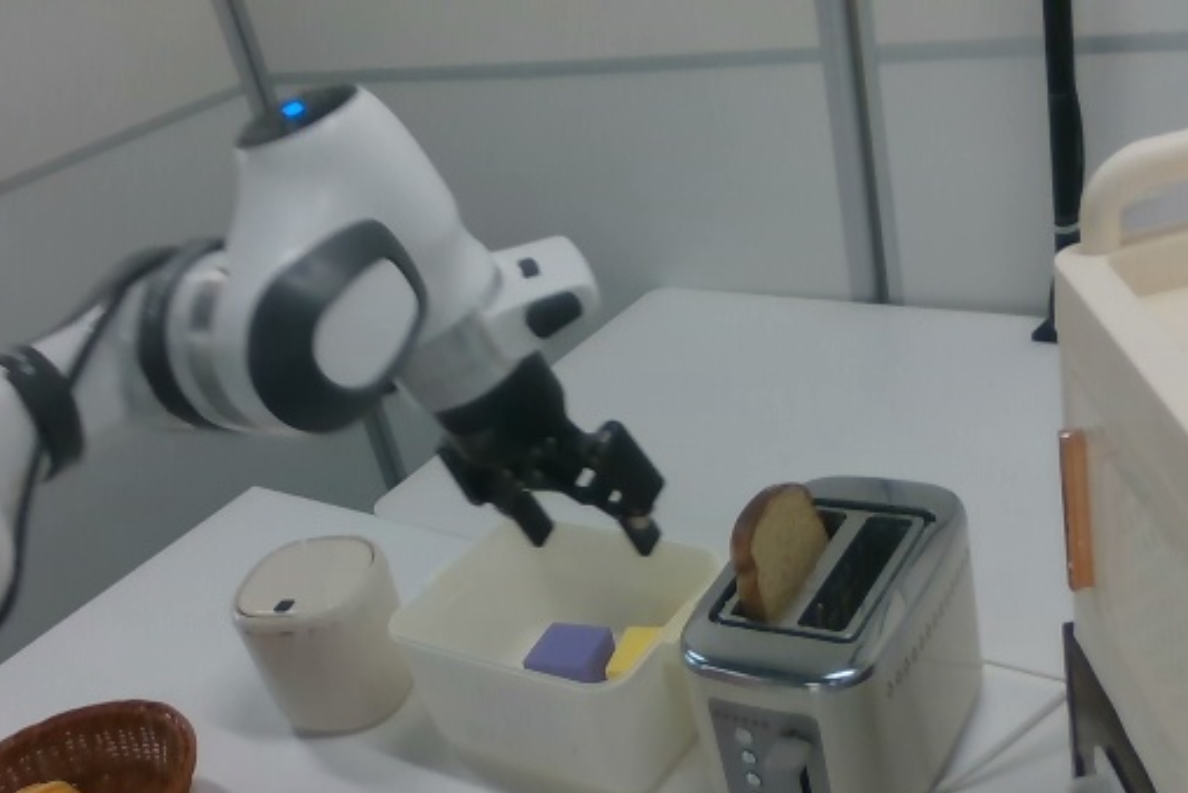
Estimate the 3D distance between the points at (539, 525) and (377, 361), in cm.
27.5
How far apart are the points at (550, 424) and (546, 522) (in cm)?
13.9
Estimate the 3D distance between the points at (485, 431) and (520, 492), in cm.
12.4
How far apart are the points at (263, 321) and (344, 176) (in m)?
0.088
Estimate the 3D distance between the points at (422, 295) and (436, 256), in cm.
3.1
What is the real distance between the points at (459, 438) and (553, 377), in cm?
6.7
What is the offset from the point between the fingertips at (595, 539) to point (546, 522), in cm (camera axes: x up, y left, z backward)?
1.2, 3.4, -2.5
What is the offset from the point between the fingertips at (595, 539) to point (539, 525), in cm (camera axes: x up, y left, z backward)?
1.0, 3.8, -1.9
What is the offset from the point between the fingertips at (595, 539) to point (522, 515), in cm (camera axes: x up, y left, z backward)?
1.6, 4.9, -0.5
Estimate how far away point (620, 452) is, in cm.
85.0
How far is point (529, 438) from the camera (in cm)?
84.1
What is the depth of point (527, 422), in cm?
83.5
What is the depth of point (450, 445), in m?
0.917
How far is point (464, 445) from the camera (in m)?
0.850
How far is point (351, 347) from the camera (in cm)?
70.0
